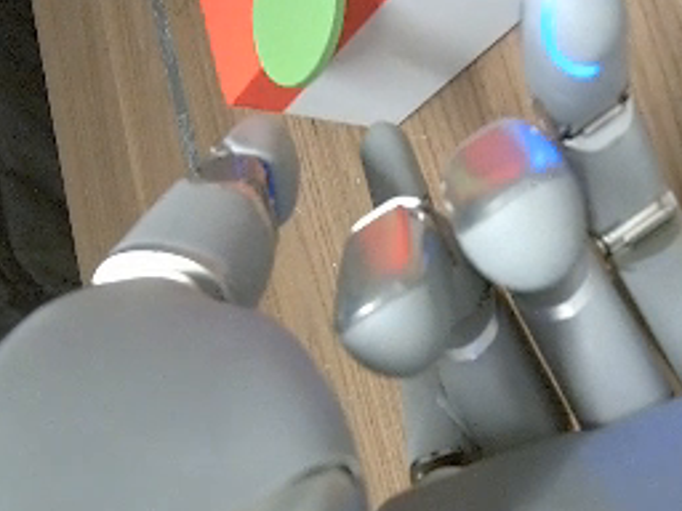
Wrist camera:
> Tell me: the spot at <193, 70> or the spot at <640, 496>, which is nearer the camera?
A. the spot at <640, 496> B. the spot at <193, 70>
A. the spot at <640, 496>
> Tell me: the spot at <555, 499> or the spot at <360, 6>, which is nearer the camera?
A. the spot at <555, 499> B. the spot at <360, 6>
A. the spot at <555, 499>
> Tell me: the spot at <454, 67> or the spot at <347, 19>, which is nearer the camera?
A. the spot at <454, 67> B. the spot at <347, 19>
B. the spot at <347, 19>
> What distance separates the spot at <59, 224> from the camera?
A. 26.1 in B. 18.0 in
A. 26.1 in
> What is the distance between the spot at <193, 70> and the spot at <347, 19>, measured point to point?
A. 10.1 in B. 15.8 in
A. 10.1 in
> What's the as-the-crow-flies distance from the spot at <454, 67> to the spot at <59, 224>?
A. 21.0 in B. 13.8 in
A. 21.0 in
